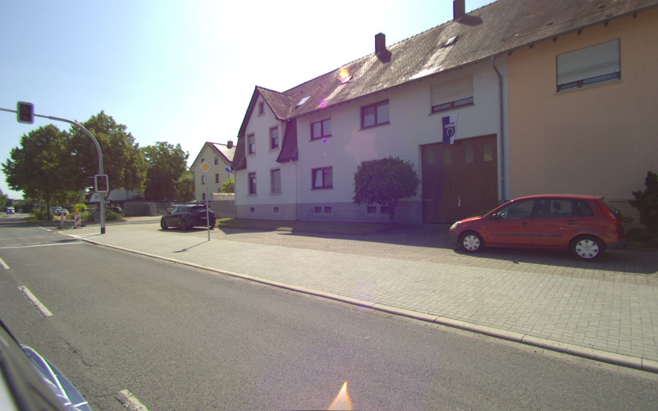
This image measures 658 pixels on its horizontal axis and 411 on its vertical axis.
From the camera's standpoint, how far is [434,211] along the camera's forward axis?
15881 mm

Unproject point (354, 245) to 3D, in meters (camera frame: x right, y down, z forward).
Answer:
(1.05, 1.39, 11.90)

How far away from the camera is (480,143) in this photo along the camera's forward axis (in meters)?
14.3

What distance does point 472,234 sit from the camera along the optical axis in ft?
29.7

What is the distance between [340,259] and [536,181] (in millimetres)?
8273

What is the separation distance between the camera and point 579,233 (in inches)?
292

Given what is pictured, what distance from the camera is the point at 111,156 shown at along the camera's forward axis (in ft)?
128

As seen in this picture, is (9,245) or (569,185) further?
(9,245)

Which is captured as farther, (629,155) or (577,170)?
(577,170)

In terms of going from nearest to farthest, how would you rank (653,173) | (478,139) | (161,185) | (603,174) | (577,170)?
(653,173) < (603,174) < (577,170) < (478,139) < (161,185)

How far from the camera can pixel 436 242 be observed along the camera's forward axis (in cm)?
1187

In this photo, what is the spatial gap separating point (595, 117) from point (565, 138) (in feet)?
3.18

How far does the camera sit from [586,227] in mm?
7334

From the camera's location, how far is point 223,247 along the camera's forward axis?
41.8 feet

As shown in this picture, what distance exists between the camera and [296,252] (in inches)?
432

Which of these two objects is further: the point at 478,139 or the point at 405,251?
the point at 478,139

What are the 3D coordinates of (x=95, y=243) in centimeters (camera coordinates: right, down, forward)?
(-1071, 177, 1602)

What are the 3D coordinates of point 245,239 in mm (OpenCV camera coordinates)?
(-3543, 1525, 15368)

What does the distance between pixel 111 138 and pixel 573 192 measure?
45022mm

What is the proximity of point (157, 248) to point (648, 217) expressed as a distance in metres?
16.5

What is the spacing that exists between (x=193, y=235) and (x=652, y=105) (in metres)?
19.1

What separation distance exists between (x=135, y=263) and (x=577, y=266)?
11.3 m

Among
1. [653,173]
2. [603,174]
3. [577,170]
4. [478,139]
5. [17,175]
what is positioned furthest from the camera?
[17,175]
